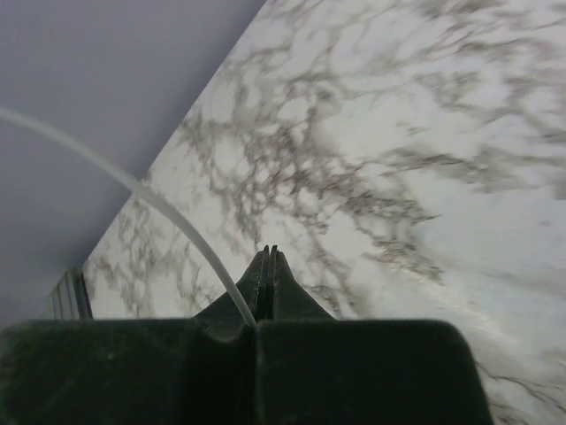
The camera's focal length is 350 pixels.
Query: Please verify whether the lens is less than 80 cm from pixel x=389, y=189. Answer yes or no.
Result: yes
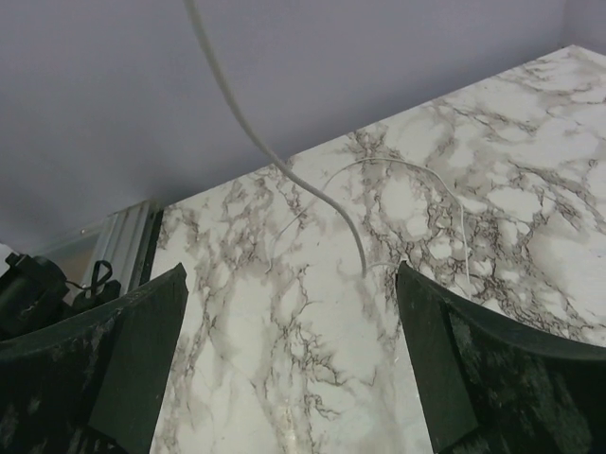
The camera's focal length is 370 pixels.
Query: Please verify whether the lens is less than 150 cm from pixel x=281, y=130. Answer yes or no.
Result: yes
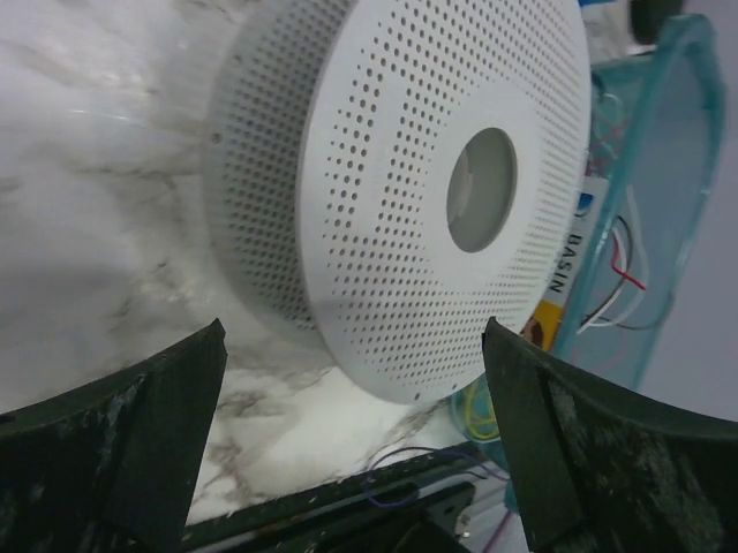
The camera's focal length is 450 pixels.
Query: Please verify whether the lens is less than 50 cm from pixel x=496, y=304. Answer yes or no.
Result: yes
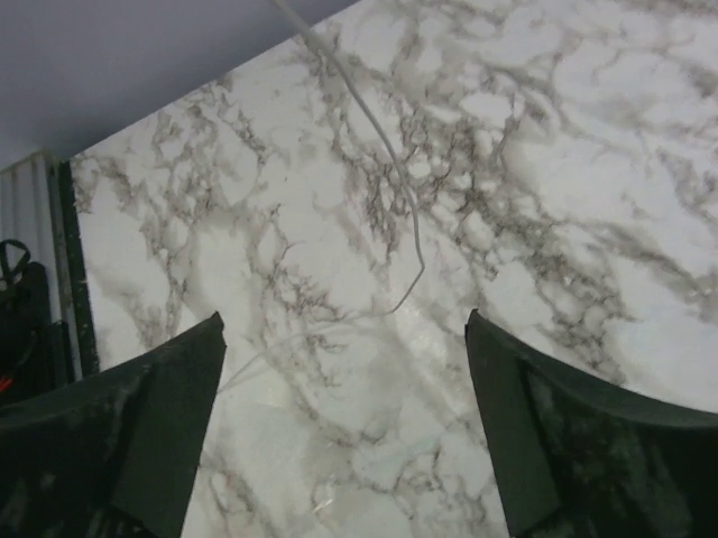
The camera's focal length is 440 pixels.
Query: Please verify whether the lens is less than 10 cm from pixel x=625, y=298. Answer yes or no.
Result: no
